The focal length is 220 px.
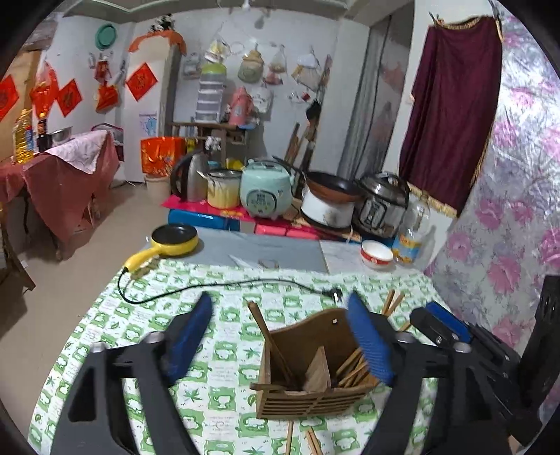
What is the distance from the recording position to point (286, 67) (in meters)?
1.70

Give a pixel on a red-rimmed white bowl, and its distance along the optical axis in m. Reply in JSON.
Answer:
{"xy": [376, 254], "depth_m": 0.682}

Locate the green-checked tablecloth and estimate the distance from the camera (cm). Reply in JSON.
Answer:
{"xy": [228, 371], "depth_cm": 30.5}

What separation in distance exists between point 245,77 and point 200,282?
2.15 metres

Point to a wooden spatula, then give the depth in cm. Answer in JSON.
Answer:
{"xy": [267, 337], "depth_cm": 21.3}

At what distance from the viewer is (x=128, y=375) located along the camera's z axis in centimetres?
6.1

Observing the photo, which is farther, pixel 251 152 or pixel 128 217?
pixel 251 152

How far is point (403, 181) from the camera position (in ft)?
2.72

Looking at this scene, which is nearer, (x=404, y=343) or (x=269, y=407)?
(x=404, y=343)

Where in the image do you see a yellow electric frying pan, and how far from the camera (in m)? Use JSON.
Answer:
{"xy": [175, 240], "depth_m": 0.584}

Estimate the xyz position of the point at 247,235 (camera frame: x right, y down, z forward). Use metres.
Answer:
(-0.120, -0.013, 0.771)

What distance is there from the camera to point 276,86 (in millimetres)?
1826

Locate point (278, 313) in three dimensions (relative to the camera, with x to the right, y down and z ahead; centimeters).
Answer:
(-0.6, 16.3, 45.1)

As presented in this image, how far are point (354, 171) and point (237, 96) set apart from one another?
4.655ft

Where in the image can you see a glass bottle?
(413, 228)

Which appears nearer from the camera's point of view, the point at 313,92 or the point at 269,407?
the point at 269,407

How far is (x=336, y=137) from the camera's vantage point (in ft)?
6.46

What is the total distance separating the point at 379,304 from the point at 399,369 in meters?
0.51

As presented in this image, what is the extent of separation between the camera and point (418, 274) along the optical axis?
2.173 ft

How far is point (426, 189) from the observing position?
2.555 feet

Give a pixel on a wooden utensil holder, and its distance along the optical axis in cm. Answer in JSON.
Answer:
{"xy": [308, 371], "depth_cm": 25.4}

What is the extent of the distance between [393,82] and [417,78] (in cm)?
133.8

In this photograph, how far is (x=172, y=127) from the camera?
73.98 inches
